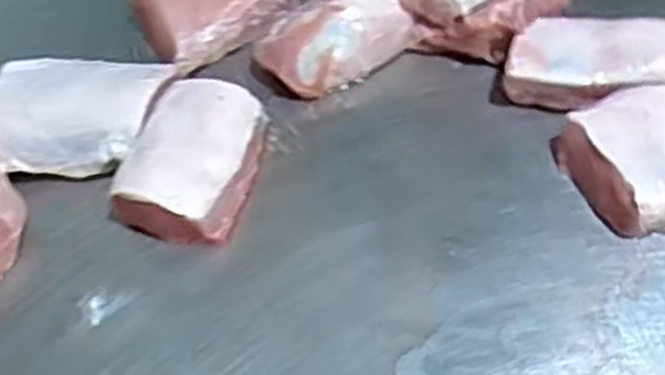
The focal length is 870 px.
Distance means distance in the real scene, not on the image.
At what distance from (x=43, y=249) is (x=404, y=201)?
346 millimetres

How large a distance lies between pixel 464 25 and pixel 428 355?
14.10 inches

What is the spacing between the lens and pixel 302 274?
2.532 feet

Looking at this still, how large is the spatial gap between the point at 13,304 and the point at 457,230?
41.0cm

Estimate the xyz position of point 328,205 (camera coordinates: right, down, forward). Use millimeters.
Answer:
(-3, 16, 807)

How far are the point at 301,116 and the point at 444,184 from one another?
21.1 cm

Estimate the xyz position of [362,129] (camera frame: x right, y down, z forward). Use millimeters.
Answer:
(31, -59, 899)

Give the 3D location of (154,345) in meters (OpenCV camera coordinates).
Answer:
(-0.153, 0.136, 0.758)

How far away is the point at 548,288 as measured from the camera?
74.4 centimetres

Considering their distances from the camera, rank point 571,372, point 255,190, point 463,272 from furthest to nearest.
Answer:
point 255,190 → point 463,272 → point 571,372

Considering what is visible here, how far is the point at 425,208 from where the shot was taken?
0.799 metres

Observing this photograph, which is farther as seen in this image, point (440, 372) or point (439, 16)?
point (439, 16)

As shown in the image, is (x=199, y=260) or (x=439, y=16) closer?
(x=199, y=260)

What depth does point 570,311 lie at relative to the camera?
2.376 feet

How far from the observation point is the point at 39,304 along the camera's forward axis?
2.637 feet

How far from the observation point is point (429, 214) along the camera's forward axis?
2.615 feet

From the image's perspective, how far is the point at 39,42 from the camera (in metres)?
1.236

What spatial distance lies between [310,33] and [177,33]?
149 mm

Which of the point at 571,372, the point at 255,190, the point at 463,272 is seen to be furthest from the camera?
the point at 255,190

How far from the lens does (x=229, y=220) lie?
2.676 ft

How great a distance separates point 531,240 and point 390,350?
16.9cm

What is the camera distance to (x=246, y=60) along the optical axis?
0.980 m

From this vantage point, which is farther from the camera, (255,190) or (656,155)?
(255,190)
